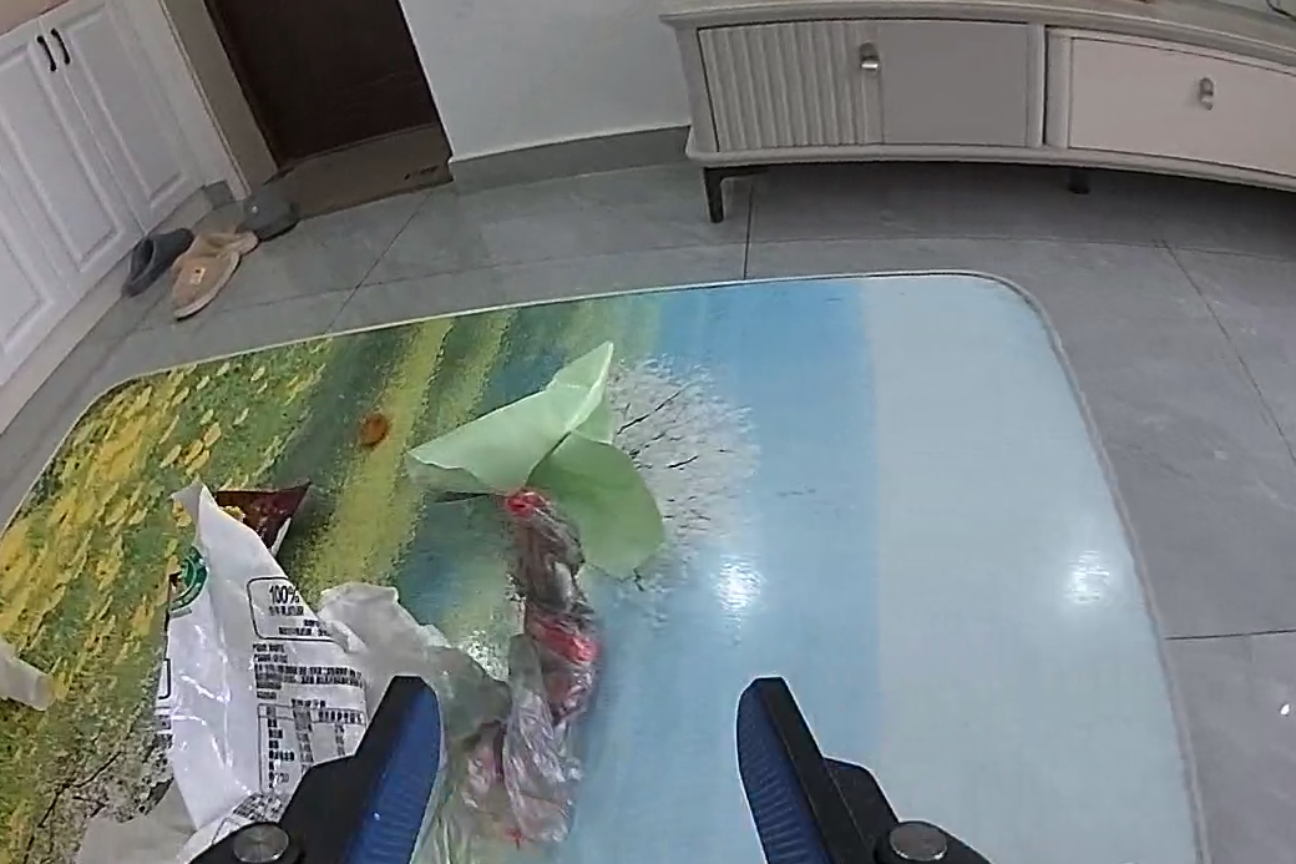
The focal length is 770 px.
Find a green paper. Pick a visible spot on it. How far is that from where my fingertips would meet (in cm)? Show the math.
Where the fingertips would meet: pixel (594, 714), depth ≈ 12.9 cm
Green paper: pixel (548, 440), depth ≈ 26.0 cm
Forward = object depth − fingertip depth = 26.0 − 12.9 = 13.1 cm
Right of the fingertips ≈ -1.4 cm
Down from the fingertips ≈ -5.7 cm
Straight-line distance = √(forward² + right² + down²) = √(13.1² + (-1.4)² + (-5.7)²) = 14.4 cm
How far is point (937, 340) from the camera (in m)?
0.297
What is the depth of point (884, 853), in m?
0.074
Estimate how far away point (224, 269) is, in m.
1.789
